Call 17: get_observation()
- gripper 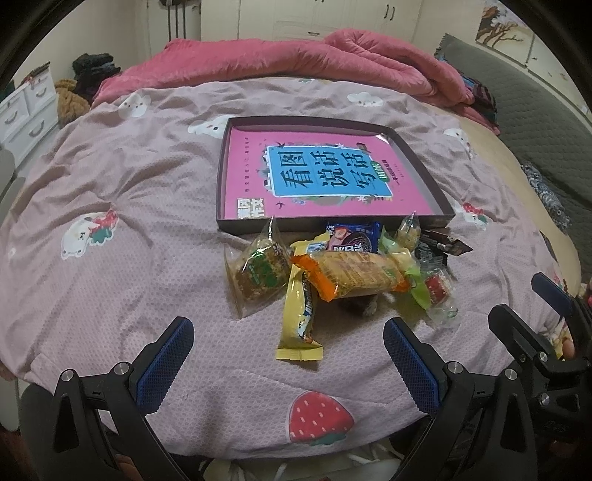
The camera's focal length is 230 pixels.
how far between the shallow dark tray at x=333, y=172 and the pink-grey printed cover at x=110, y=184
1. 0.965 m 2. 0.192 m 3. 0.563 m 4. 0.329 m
4. 0.329 m
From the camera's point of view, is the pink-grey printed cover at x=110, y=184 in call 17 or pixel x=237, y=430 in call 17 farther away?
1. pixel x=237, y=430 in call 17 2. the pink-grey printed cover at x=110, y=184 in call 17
2. the pink-grey printed cover at x=110, y=184 in call 17
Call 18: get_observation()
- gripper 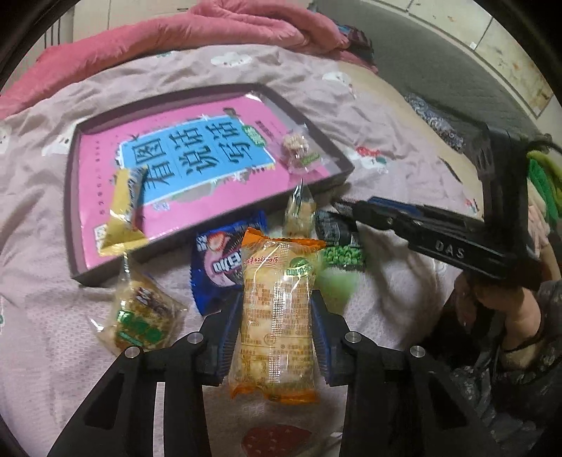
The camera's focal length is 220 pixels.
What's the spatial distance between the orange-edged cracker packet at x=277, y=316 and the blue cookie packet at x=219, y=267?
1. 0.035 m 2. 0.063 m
2. 0.063 m
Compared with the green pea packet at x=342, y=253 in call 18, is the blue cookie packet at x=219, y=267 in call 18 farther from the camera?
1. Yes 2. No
2. No
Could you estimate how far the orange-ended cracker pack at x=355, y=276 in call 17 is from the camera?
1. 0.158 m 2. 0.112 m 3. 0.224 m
1. 0.158 m
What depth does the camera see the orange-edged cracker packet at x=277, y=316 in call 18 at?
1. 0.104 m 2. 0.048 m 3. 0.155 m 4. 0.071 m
1. 0.104 m
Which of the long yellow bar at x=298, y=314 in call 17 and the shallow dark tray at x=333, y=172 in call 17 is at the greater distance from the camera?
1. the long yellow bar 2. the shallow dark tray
2. the shallow dark tray
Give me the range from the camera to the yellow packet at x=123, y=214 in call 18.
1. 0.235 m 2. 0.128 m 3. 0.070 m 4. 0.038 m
2. 0.128 m
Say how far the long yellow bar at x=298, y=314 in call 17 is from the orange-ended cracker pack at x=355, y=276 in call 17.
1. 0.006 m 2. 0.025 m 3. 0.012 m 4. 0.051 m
4. 0.051 m
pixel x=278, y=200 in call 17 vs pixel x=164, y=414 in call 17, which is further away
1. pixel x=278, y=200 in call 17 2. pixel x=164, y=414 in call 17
1. pixel x=278, y=200 in call 17
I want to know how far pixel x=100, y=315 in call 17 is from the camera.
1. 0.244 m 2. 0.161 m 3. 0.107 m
2. 0.161 m
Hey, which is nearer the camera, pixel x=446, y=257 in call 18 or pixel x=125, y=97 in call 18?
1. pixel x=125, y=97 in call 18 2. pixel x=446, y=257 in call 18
2. pixel x=446, y=257 in call 18
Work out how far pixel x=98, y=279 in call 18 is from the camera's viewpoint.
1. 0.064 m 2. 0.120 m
2. 0.120 m
